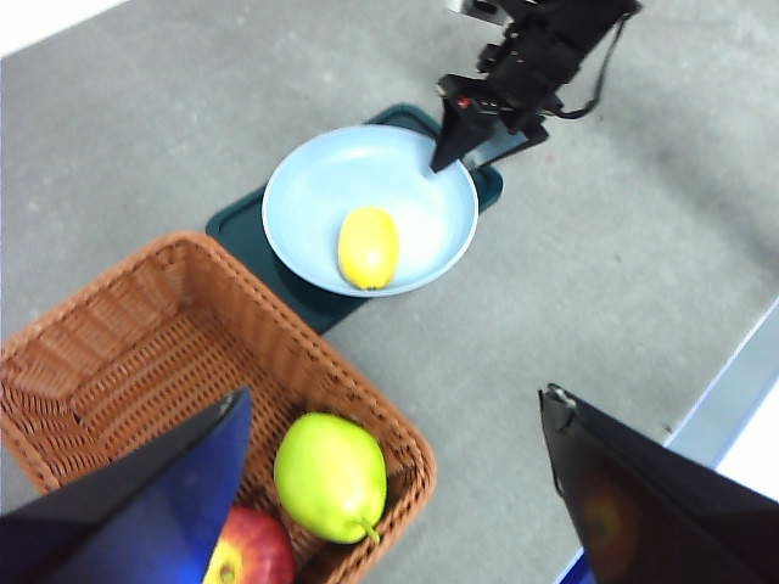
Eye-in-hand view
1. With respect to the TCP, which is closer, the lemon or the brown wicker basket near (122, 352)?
Closer one's the lemon.
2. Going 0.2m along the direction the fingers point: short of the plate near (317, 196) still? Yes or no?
Yes
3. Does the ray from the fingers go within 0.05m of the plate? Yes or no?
No
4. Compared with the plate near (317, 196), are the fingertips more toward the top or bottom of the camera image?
The fingertips are closer to the bottom edge than the plate near (317, 196).
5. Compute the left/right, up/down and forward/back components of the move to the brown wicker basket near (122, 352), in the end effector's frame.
Move 0.230m left, 0.137m down and 0.301m forward.
